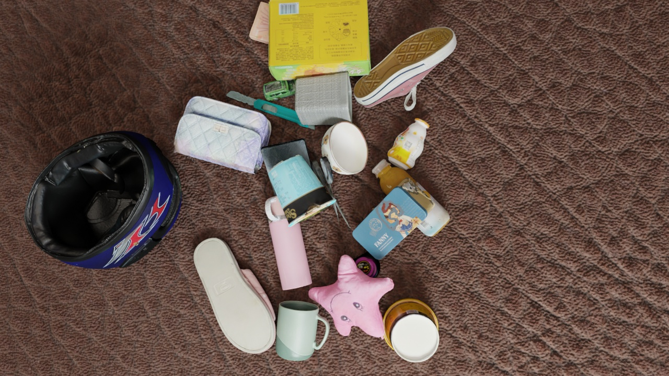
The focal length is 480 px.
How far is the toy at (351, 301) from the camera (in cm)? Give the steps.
Edges: (308, 292), (384, 333)
True size across the line of sight ~ 17.8 cm
Apparent size = sqrt((384 - 308)**2 + (333 - 292)**2) = 86 px
Depth = focal length * true size / apparent size = 480 * 17.8 / 86 = 99.3 cm
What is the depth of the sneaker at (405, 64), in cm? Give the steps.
Edges: (365, 107), (452, 29)
True size across the line of sight ~ 24.8 cm
Apparent size = sqrt((452 - 365)**2 + (107 - 29)**2) = 117 px
Depth = focal length * true size / apparent size = 480 * 24.8 / 117 = 101.7 cm
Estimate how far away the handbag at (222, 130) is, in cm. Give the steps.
Edges: (180, 119), (268, 143)
True size across the line of sight ~ 20.0 cm
Apparent size = sqrt((268 - 180)**2 + (143 - 119)**2) = 91 px
Depth = focal length * true size / apparent size = 480 * 20.0 / 91 = 105.5 cm
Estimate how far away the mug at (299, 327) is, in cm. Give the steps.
Edges: (301, 301), (301, 361)
True size across the line of sight ~ 12.5 cm
Apparent size = 361 - 301 = 60 px
Depth = focal length * true size / apparent size = 480 * 12.5 / 60 = 100.0 cm
